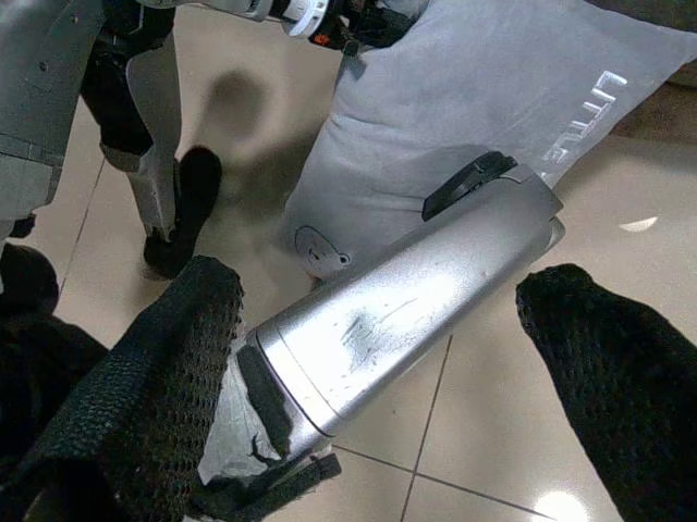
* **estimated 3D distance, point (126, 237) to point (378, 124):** 44.9 cm
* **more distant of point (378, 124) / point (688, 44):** point (378, 124)
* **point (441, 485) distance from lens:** 55.5 cm
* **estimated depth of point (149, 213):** 52.1 cm
